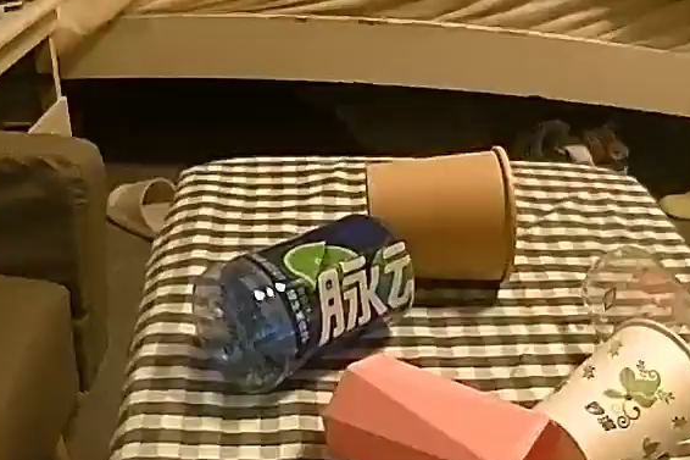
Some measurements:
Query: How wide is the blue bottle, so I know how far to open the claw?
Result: Approximately 0.060 m.
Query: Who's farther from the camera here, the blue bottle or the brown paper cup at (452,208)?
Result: Looks like the brown paper cup.
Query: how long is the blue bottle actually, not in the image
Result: Around 0.122 m, longest side.
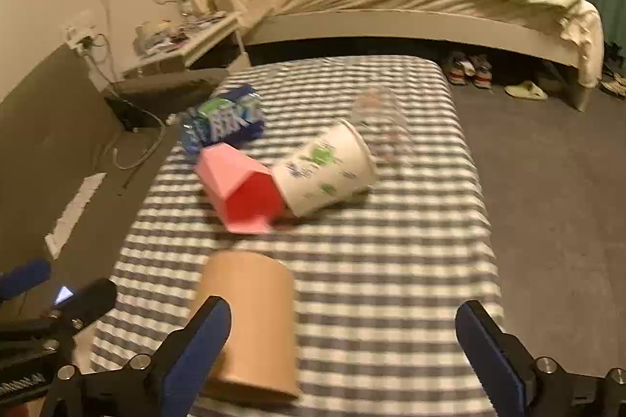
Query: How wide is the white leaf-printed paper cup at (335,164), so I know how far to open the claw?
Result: Approximately 0.083 m.
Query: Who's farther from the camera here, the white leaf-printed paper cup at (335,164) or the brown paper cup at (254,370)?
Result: Looks like the white leaf-printed paper cup.
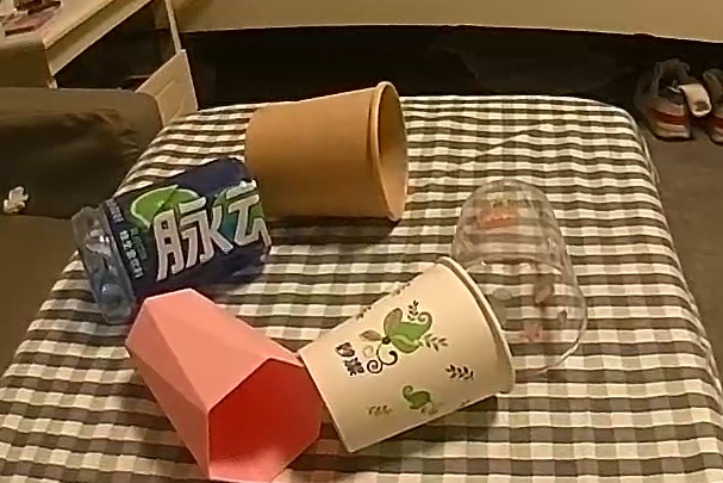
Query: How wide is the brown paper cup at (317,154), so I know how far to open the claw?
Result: Approximately 0.073 m.
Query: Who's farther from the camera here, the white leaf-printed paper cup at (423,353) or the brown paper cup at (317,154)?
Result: Looks like the brown paper cup.
